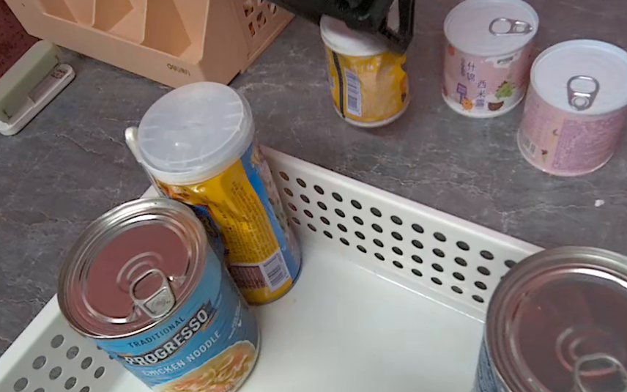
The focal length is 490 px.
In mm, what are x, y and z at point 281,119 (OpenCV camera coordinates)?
(-31, -67, 499)

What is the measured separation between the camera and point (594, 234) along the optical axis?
1.172ft

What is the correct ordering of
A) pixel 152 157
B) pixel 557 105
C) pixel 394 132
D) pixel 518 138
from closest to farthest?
pixel 152 157, pixel 557 105, pixel 518 138, pixel 394 132

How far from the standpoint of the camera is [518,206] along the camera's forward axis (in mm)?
384

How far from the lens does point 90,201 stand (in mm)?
476

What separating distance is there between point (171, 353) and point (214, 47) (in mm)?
322

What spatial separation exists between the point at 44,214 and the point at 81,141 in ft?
0.295

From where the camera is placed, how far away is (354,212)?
1.103 feet

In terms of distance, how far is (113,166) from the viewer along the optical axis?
1.643 ft

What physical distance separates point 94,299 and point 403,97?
0.897 ft

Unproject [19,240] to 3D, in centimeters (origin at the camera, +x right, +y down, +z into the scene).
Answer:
(-27.1, 4.1, 46.2)

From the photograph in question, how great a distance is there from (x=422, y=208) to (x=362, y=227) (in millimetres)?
55

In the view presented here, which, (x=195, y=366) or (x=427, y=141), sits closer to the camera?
(x=195, y=366)

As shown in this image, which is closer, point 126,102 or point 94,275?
point 94,275

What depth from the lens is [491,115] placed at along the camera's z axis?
446 millimetres

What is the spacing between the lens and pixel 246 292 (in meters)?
0.357

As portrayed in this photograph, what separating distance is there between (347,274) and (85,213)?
26.0 centimetres

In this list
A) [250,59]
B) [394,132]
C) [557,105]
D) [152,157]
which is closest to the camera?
[152,157]

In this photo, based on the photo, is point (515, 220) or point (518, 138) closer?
point (515, 220)

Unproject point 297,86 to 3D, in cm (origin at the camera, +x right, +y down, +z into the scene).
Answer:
(-1.5, -10.0, 52.3)

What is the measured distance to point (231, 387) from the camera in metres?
0.321

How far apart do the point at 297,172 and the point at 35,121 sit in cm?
37.7

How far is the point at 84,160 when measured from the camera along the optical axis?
515mm
